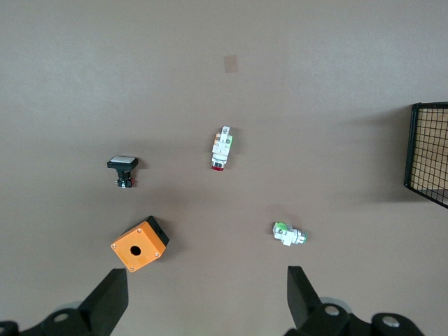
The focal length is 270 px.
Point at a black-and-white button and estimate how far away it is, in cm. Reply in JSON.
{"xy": [122, 171], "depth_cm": 52.9}
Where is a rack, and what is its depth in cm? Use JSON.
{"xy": [428, 156], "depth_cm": 47.1}
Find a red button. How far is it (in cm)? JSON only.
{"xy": [221, 147], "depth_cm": 49.5}
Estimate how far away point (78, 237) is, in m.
0.603
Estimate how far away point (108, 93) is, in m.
0.519
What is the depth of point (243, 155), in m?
0.529
